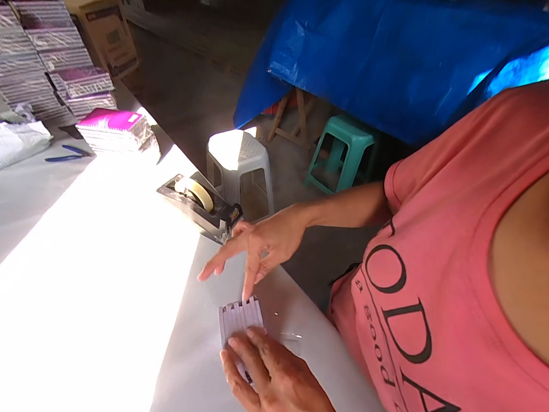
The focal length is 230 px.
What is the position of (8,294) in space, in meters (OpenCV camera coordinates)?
(-0.509, 0.169, 0.441)

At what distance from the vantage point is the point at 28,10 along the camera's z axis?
689 millimetres

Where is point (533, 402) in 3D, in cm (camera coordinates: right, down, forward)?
(16.3, 12.4, 14.5)

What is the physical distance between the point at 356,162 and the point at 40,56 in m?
1.51

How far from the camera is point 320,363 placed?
38.8 centimetres

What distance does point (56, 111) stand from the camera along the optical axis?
2.640ft

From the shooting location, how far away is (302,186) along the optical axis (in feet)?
6.17

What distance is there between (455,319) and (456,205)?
9.7 centimetres

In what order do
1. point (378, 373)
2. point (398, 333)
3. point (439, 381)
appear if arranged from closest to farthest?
point (439, 381)
point (398, 333)
point (378, 373)

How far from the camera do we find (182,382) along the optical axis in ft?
1.18

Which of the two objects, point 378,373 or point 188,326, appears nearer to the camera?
point 378,373

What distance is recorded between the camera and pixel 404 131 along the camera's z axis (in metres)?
1.27

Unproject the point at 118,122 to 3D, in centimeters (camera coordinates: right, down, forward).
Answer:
(-38.1, -20.5, 56.1)

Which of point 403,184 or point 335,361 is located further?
point 335,361

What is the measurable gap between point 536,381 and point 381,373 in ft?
0.50

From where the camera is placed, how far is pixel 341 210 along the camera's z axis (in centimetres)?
34.5

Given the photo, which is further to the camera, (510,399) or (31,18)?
(31,18)

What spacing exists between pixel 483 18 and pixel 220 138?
127.0cm

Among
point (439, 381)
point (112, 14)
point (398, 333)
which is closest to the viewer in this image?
point (439, 381)

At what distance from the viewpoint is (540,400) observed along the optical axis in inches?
5.63

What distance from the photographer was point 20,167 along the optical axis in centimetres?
66.9

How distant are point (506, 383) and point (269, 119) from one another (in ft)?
7.62

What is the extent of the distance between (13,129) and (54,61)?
28.6cm
